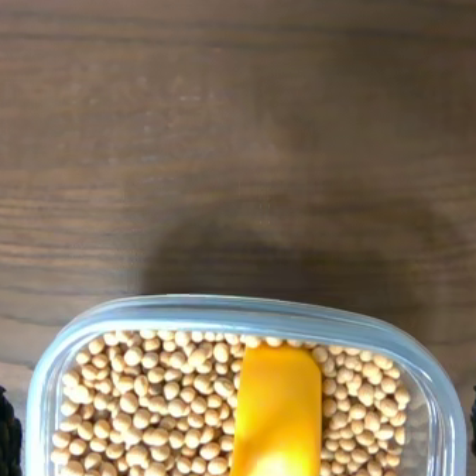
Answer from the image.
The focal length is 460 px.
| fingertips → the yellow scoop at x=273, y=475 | 0.081 m |
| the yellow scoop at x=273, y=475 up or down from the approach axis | down |
